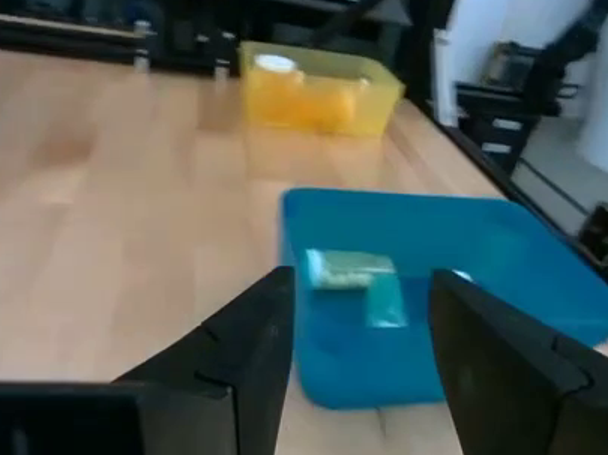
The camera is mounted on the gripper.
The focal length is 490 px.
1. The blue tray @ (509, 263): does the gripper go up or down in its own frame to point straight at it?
down
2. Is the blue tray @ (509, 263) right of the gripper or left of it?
right
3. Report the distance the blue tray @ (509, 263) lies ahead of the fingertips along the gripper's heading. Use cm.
about 22.7 centimeters
